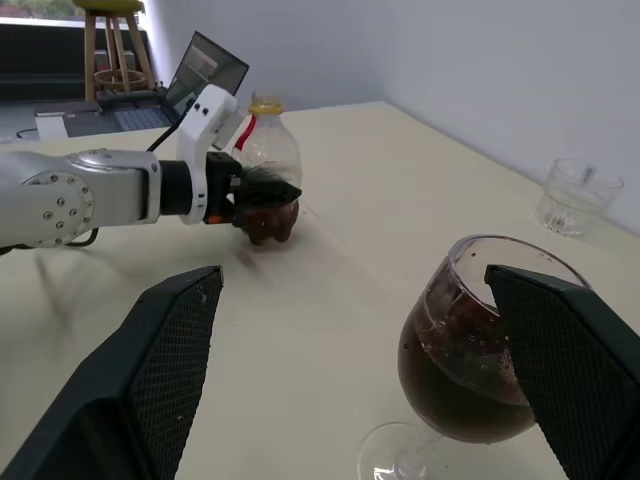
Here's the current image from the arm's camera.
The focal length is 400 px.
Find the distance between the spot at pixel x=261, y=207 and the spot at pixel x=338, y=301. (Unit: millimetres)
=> 119 millimetres.
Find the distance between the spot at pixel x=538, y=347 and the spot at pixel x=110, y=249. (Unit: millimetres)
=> 406 millimetres.
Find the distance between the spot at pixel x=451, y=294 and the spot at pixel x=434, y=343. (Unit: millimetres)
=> 23 millimetres.
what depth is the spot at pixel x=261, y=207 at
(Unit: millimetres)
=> 393 millimetres.
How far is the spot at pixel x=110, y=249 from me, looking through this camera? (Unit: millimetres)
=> 398 millimetres.
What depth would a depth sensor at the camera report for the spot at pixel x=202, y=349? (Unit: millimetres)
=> 87 millimetres.
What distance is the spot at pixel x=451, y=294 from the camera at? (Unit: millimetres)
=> 151 millimetres.
